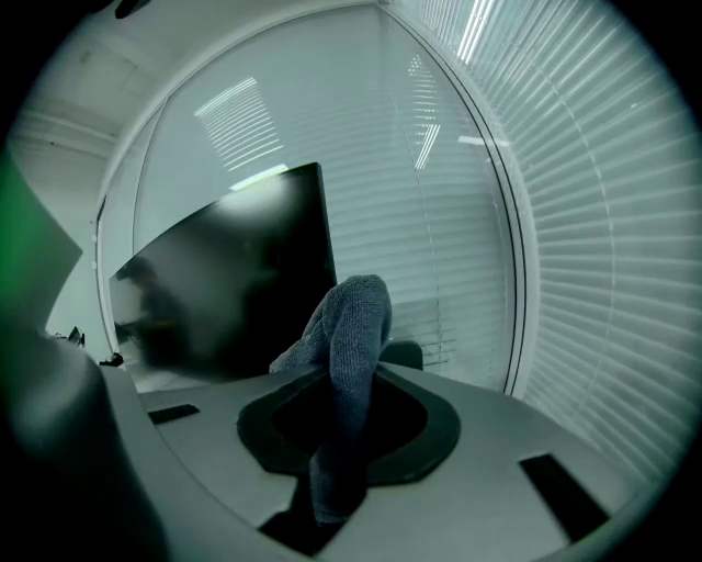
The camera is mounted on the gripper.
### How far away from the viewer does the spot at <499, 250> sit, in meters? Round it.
0.26m.

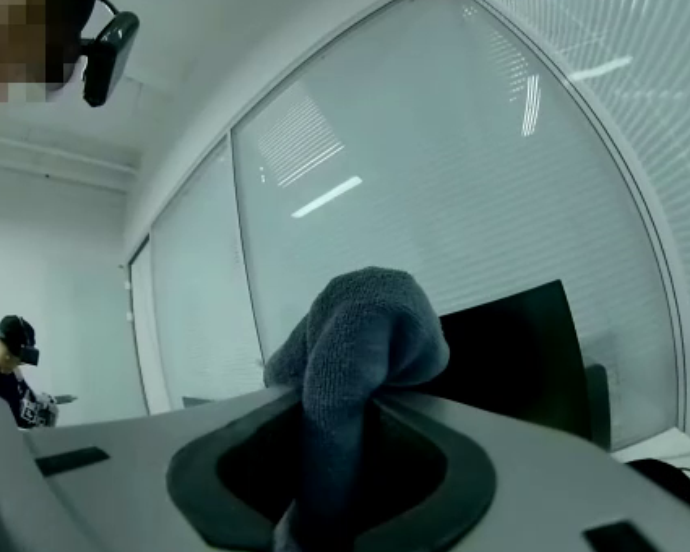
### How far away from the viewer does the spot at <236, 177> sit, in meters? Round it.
1.10m.

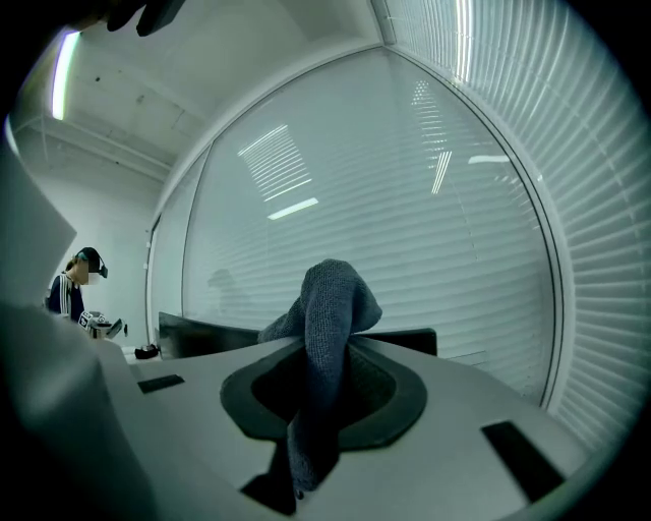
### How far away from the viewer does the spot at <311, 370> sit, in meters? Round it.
0.08m.

